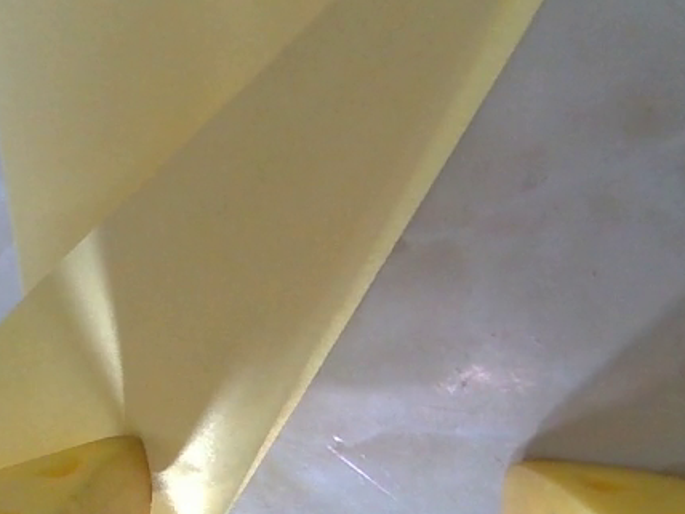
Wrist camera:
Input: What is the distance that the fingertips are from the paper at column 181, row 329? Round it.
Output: 3 centimetres.
